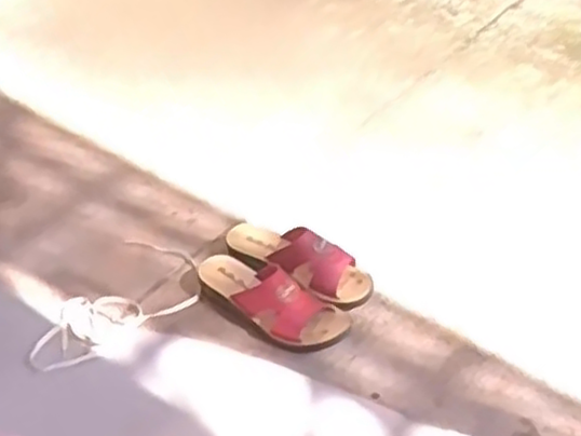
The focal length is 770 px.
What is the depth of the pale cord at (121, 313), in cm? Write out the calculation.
Edges: (27, 357), (196, 264)
Real span across the view ≈ 26.8 cm
Apparent span = √((196 - 27)² + (357 - 264)²) = 193 px
Depth = focal length · real span / apparent span = 770 · 26.8 / 193 = 106.9 cm
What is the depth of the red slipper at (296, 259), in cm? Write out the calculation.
Edges: (231, 228), (372, 294)
Real span across the view ≈ 22.1 cm
Apparent span = √((372 - 231)² + (294 - 228)²) = 156 px
Depth = focal length · real span / apparent span = 770 · 22.1 / 156 = 109.1 cm
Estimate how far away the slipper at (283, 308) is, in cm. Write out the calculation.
Edges: (206, 258), (333, 344)
Real span across the view ≈ 20.6 cm
Apparent span = √((333 - 206)² + (344 - 258)²) = 153 px
Depth = focal length · real span / apparent span = 770 · 20.6 / 153 = 103.7 cm
